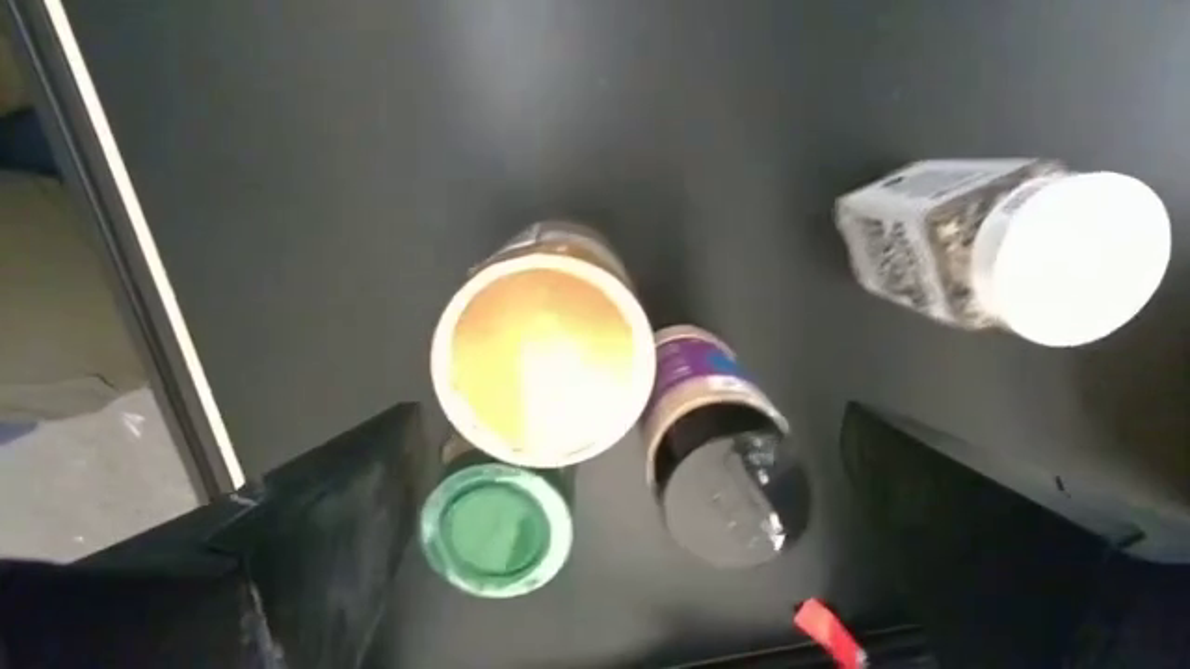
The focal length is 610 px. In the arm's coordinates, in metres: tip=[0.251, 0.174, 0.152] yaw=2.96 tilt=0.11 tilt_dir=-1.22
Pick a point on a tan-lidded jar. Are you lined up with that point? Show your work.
Tan-lidded jar: at (540, 363)
Spot straight below the gripper: (643, 348)
Gap right in the image ≈ -0.028 m
Gap up in the image ≈ -0.004 m
Image right, in the arm's axes = (cos(yaw), sin(yaw)) = (cos(2.96), sin(2.96)) = (-0.984, 0.181)
Image up, in the arm's axes = (-sin(yaw), cos(yaw)) = (-0.181, -0.984)
Move = gap right * image right + gap up * image up = -0.028 * (-0.984, 0.181) + (-0.004) * (-0.181, -0.984) = (0.028, -0.001) m
New position = tip + move = (0.251, 0.174) + (0.028, -0.001) = (0.279, 0.173) m
Length of the move = sqrt(0.028^2 + (-0.001)^2) = 0.028 m
Lined up (within 0.02 m)? 0.028 >= 0.02, so no
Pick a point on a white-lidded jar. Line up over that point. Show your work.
White-lidded jar: at (1014, 251)
Spot straight below the gripper: (643, 348)
Gap right in the image ≈ 0.097 m
Gap up in the image ≈ 0.026 m
Image right, in the arm's axes = (cos(yaw), sin(yaw)) = (cos(2.96), sin(2.96)) = (-0.984, 0.181)
Image up, in the arm's axes = (-sin(yaw), cos(yaw)) = (-0.181, -0.984)
Move = gap right * image right + gap up * image up = 0.097 * (-0.984, 0.181) + 0.026 * (-0.181, -0.984) = (-0.100, -0.008) m
New position = tip + move = (0.251, 0.174) + (-0.100, -0.008) = (0.151, 0.166) m
Length of the move = sqrt((-0.100)^2 + (-0.008)^2) = 0.100 m
Lined up to begin with (within 0.02 m)? 0.100 >= 0.02, so no
